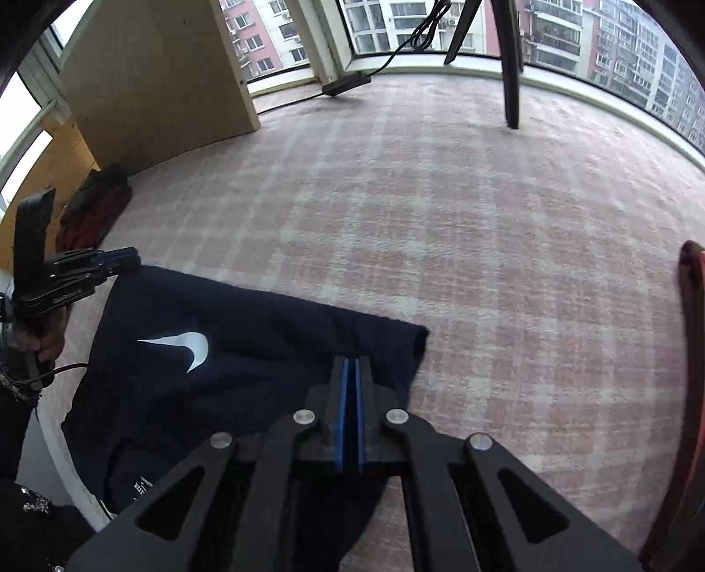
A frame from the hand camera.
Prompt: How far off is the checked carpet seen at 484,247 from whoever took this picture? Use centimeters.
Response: Approx. 15.9 centimeters

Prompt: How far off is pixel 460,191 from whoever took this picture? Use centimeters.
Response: Approx. 18.2 centimeters

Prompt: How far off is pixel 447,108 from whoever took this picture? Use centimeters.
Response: Approx. 23.6 centimeters

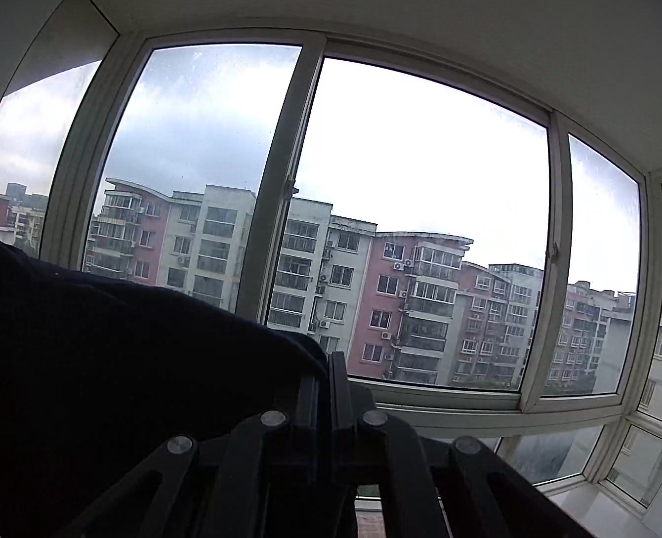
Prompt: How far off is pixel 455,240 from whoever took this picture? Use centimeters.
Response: Approx. 78.9 centimeters

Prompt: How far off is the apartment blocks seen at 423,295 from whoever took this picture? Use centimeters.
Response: Approx. 79.2 centimeters

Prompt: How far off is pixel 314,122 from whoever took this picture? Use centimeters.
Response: Approx. 76.9 centimeters

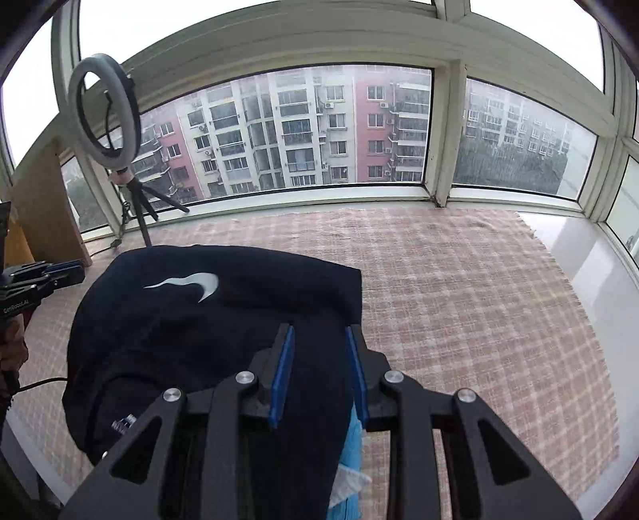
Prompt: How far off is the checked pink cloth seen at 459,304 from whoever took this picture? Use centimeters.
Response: Approx. 31.0 centimeters

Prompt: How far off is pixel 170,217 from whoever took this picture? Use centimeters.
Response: Approx. 52.6 centimeters

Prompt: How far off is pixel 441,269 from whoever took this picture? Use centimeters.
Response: Approx. 35.7 centimeters

